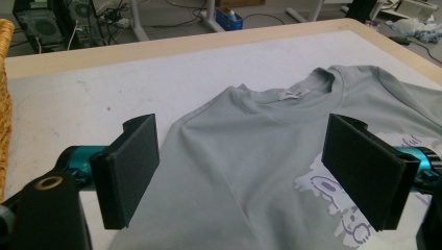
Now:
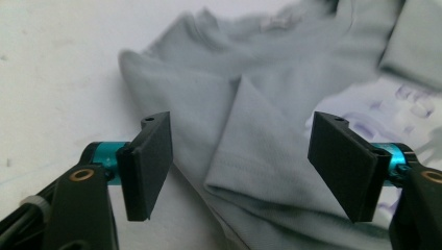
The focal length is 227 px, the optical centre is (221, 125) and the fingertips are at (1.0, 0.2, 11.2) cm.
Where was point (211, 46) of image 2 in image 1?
[245, 109]
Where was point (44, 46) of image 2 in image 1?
[133, 102]
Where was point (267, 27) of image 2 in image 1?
[284, 97]
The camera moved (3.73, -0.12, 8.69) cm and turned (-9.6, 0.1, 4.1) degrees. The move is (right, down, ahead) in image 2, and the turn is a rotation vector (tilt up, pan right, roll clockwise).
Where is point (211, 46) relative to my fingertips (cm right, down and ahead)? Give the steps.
In image 1: (245, 109)
Lens distortion: small
With the camera's turn undone = (245, 109) rotated by (9.6, -0.1, -4.1) degrees = (243, 68)
Shift in x = 243 − 211 = 32 px
Pixels from centre = 243 − 221 = 22 px
Depth = (focal length × move right − pixels from centre × move ahead) ÷ shift = (227 × 3.73 − 22 × 8.69) ÷ 32 = (846.71 − 191.18) ÷ 32 = 655.53 ÷ 32 = 20.5 cm
Right of the camera = (x − centre x) × depth ÷ focal length = (211 − 221) × 20.5 ÷ 227 = -0.9 cm
Down from the camera = (y − centre y) × depth ÷ focal length = (46 − 125) × 20.5 ÷ 227 = -7.1 cm
From the fingertips = (right, down, depth) − fingertips = (-0.9, -7.1, 20.5) − (1.0, 0.2, 11.2) = (-1.9, -7.3, 9.3) cm
Between the fingers? no
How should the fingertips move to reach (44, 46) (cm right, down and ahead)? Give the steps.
In image 1: (133, 102)
Lens distortion: small
With the camera's turn undone = (133, 102) rotated by (9.6, -0.1, -4.1) degrees = (127, 69)
Shift in x = 127 − 44 = 83 px
Pixels from centre = 127 − 221 = -94 px
Depth = (focal length × move right − pixels from centre × move ahead) ÷ shift = (227 × 3.73 − (-94) × 8.69) ÷ 83 = (846.71 − (-816.86)) ÷ 83 = 1663.57 ÷ 83 = 20.0 cm
Right of the camera ≈ -15.8 cm
Down from the camera ≈ -7.0 cm
From the fingertips = (right, down, depth) − fingertips = (-15.8, -7.0, 20.0) − (1.0, 0.2, 11.2) = (-16.8, -7.2, 8.8) cm
Between the fingers? no
